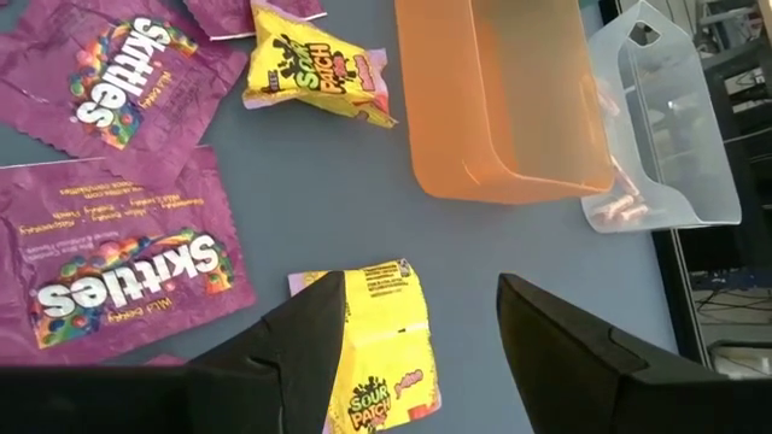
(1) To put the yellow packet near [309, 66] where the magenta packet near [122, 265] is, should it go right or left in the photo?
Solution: left
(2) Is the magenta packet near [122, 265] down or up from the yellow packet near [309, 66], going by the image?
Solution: down
